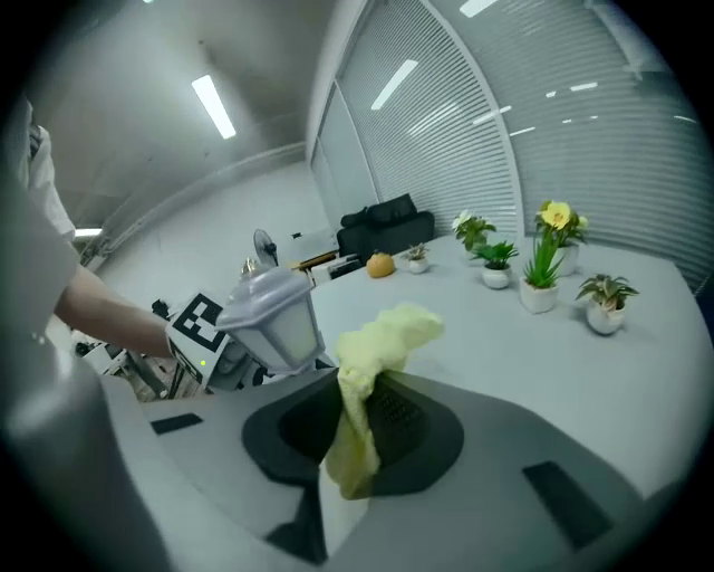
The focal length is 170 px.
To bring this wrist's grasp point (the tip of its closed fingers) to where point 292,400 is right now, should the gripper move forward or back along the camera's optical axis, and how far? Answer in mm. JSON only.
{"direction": "back", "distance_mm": 46}

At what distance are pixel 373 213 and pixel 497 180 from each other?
2.521 feet

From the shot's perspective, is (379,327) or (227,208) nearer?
(379,327)

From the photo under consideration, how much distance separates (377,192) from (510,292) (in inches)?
56.40

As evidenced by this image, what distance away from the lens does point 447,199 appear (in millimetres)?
808

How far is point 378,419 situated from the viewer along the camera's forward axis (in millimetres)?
85

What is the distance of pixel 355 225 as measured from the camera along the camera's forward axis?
1.691 meters

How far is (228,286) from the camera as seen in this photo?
3.148 metres

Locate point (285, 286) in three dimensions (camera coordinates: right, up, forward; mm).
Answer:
(-46, -2, 108)

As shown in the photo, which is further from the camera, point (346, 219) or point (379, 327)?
point (346, 219)

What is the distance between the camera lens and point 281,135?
7.972ft

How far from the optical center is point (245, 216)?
3010mm

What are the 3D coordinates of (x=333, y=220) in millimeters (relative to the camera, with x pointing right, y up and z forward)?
(-425, 1248, 3188)

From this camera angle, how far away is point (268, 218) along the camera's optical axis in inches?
125.04

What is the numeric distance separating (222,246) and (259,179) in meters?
1.610

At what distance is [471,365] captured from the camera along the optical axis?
0.586 ft

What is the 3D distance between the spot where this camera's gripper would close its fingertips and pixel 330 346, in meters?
0.218

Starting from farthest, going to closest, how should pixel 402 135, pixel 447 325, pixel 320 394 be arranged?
pixel 402 135 > pixel 447 325 > pixel 320 394

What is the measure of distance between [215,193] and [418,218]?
4.011 meters

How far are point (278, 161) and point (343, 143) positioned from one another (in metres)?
2.316

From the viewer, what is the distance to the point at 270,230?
3241mm

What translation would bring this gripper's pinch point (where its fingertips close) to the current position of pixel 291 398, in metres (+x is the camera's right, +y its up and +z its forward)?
(-0.020, 0.004, -0.045)

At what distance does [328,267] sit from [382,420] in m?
1.212

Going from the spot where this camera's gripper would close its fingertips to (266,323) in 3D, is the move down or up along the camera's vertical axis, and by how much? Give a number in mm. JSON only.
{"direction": "up", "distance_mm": 28}

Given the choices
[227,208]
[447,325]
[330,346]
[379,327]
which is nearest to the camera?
[379,327]

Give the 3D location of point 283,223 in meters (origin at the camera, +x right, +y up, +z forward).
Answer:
(-1.497, 1.269, 3.302)

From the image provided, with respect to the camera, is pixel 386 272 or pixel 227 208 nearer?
pixel 386 272
